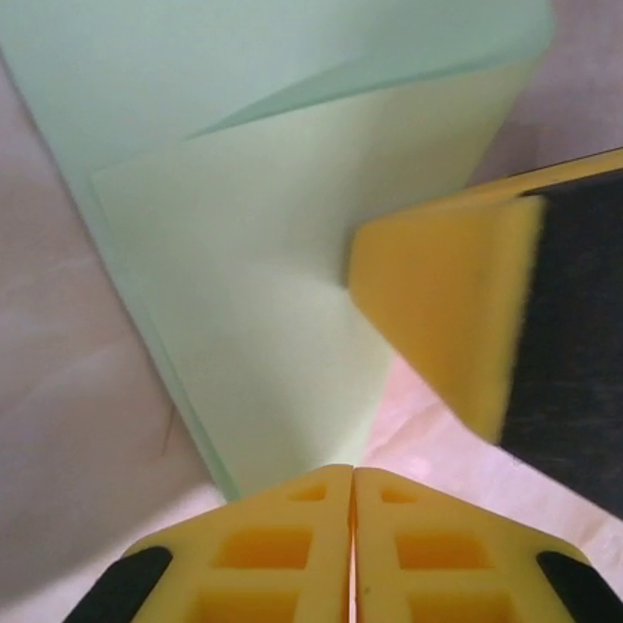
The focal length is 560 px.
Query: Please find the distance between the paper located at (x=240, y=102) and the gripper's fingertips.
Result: 6.6 cm from the fingertips.
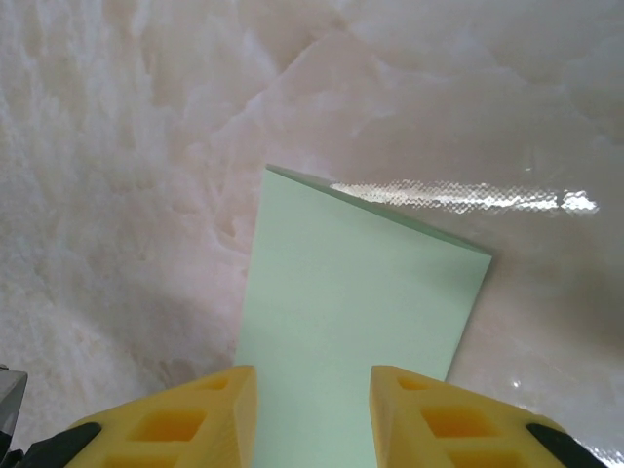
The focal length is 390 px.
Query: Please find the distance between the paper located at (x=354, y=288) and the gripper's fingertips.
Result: 5.4 cm from the fingertips.
